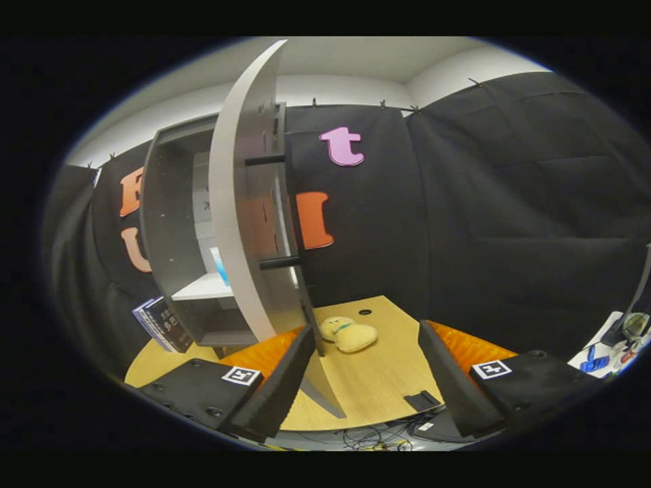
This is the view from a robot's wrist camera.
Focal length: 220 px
distance camera the toy at x=350, y=333
(in cm) Digits only. Answer: 68.3
Any idea how far the toy at x=350, y=333 is from the point at x=312, y=133 in cm? Digits only. Answer: 107.0
Is the point at x=386, y=241 less than 72 cm from the camera? Answer: no
Which of the point at x=416, y=127 or the point at x=453, y=118 is the shorter distance from the camera? Answer: point at x=453, y=118
Where along the depth axis is the point at x=434, y=173, counting from the camera in cm? Digits only. Answer: 105.7
Tell me if the point at x=312, y=133 is nearer to the camera than 220 cm. Answer: yes
